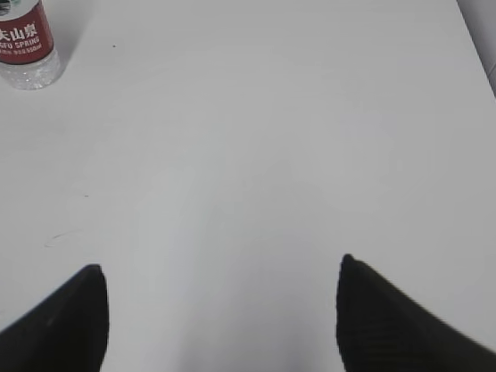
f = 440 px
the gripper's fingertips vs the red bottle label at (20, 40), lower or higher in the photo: lower
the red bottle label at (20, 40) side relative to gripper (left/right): left
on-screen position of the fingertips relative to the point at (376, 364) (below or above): above
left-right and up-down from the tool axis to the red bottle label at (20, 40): left: 18.0 cm, up: 3.7 cm
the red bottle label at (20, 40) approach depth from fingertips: 33.7 cm
